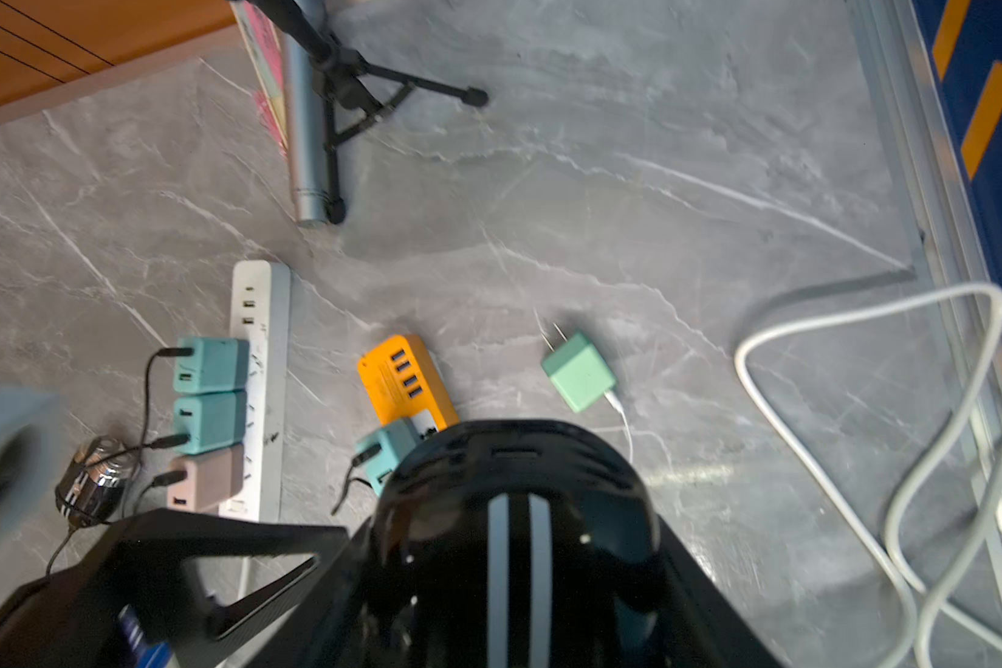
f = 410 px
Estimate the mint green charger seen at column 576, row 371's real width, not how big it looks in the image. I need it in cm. Somewhere near 4.1 cm.
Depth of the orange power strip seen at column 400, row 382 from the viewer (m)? Approximately 0.330 m.
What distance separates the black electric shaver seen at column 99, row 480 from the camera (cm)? Estimated at 37.3 cm.
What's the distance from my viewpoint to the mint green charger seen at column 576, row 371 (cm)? 31.0 cm from the camera.
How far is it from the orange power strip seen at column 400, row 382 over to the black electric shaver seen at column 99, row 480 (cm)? About 30.5 cm.
